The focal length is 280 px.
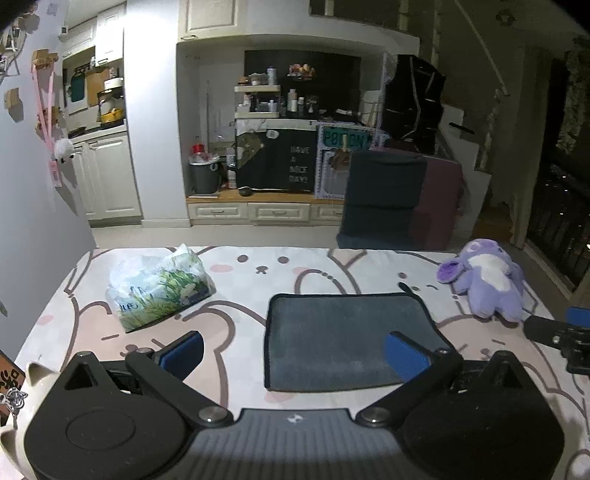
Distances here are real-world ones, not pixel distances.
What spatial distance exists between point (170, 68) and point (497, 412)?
2145mm

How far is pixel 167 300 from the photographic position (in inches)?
16.52

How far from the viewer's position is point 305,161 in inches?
77.48

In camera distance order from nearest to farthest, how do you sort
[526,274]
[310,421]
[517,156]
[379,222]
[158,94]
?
[310,421] → [379,222] → [158,94] → [526,274] → [517,156]

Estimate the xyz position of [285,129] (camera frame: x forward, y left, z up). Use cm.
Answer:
(182.0, 6.0, 101.5)

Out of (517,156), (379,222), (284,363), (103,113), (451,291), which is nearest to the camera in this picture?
(284,363)

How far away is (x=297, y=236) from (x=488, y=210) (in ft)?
6.88

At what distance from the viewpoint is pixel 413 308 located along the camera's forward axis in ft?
1.55

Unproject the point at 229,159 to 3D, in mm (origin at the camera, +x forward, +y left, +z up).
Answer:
(2069, 525, 895)

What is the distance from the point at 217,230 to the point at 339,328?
1.87 meters

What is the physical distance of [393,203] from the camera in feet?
3.98

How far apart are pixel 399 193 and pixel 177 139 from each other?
156.1 cm

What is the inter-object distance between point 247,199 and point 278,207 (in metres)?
0.25

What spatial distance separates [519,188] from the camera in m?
2.08

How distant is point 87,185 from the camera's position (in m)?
1.86

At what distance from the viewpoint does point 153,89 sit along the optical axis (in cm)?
145.7

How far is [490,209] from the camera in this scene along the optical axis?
2.41 metres

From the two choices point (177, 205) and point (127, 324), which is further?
point (177, 205)

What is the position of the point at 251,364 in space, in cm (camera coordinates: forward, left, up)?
(38.5, 6.2, -13.8)

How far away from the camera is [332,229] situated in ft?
7.28

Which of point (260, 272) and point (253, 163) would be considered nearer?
point (260, 272)

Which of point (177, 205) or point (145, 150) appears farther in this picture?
point (177, 205)

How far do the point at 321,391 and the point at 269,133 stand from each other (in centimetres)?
190.2
